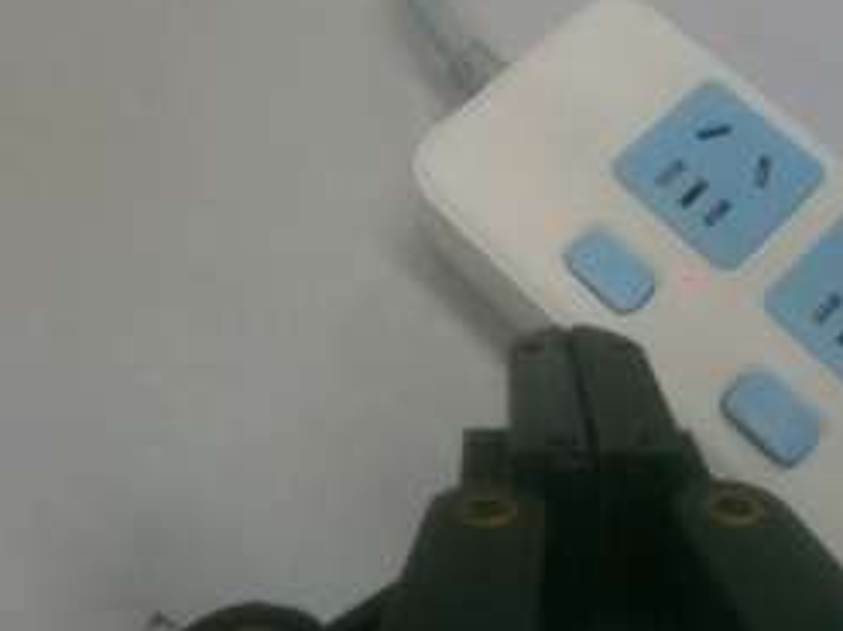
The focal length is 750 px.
With a horizontal ruler's zero at the left edge of the photo, which has the smaller reading, the power strip located at (645, 210) or the light-blue button located at (772, 416)?
=> the power strip
If the photo were cut vertically halfway between the light-blue button located at (772, 416) and the power strip located at (645, 210), would the power strip located at (645, 210) be on the right or left piece?
=> left
